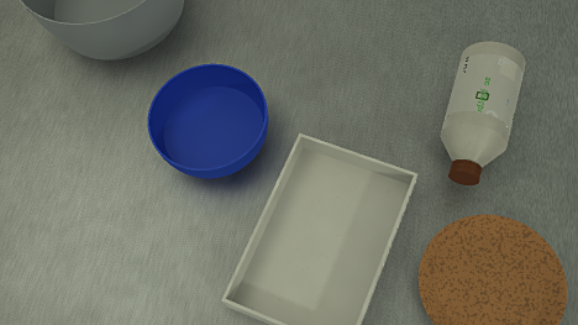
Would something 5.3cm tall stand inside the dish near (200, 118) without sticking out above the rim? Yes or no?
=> No
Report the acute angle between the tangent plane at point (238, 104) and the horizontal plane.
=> Around 0 degrees
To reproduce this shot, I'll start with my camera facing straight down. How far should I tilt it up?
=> Around 25 degrees
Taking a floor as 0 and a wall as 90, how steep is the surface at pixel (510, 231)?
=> Around 30 degrees
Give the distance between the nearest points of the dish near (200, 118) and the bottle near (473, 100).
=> Around 17.7cm
